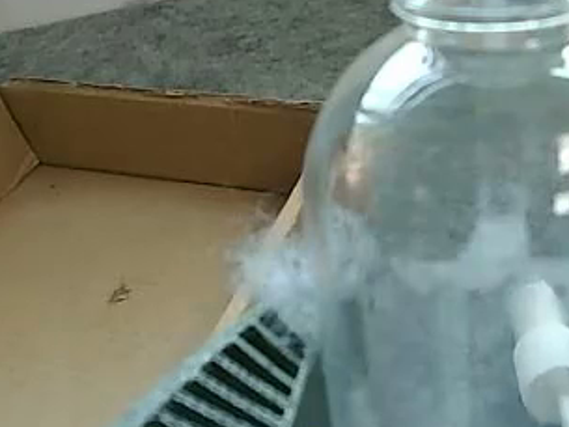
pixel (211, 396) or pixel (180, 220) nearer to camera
Pixel (211, 396).

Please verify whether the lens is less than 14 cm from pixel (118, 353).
No.

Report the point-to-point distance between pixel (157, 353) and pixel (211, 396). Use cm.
17.2 cm.

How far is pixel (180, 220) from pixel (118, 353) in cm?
5.8 cm.

